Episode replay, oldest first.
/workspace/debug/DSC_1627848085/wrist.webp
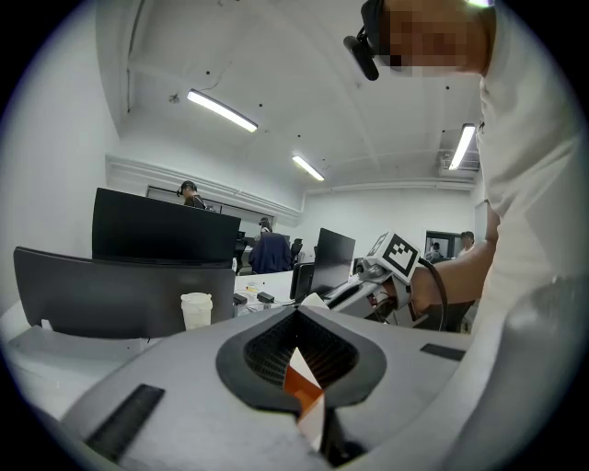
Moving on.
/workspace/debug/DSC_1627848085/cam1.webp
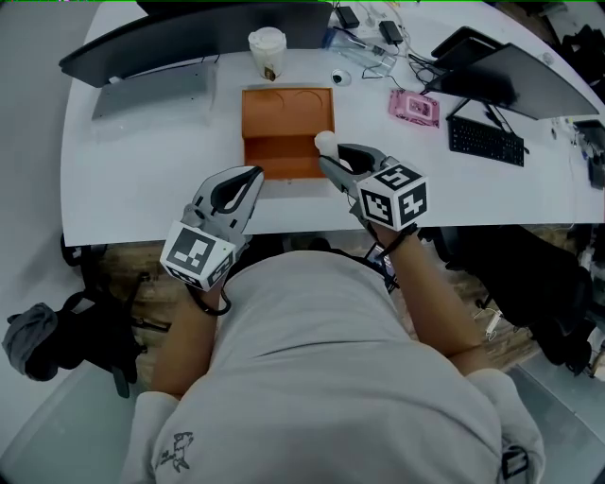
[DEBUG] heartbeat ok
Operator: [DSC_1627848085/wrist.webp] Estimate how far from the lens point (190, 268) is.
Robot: 0.39 m
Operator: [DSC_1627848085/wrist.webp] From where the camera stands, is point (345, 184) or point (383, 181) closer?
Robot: point (383, 181)
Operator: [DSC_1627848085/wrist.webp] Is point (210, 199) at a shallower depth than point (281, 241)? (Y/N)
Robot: N
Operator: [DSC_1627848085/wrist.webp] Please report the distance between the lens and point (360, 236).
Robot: 3.64 m
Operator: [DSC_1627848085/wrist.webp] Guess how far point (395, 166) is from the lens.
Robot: 3.06 m
